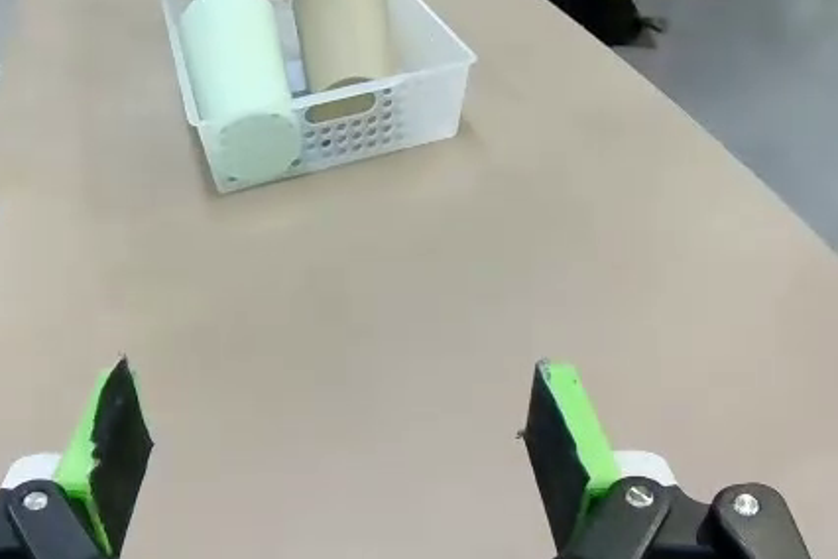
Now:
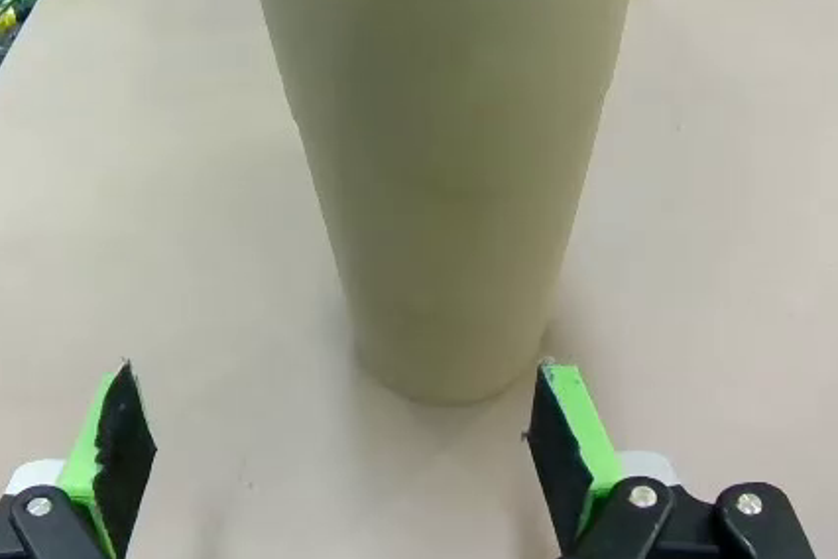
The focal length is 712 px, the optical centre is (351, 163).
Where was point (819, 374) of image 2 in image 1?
[638, 432]
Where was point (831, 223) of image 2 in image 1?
[641, 320]
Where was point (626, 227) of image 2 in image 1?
[489, 347]
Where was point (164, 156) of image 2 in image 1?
[135, 330]
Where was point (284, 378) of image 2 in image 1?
[272, 490]
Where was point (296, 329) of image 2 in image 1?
[272, 455]
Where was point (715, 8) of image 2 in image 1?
[544, 147]
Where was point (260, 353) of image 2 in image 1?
[251, 475]
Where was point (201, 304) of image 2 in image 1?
[199, 445]
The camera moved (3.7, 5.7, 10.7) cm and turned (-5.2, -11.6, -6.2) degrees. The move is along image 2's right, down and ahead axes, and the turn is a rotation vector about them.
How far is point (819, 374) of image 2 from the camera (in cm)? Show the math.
Same point in image 1: (638, 432)
Lens distortion: too large to triangulate
Depth ~ 20.9 cm
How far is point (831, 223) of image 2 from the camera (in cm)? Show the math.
Same point in image 1: (641, 320)
Lens distortion: too large to triangulate
Depth ~ 25.8 cm
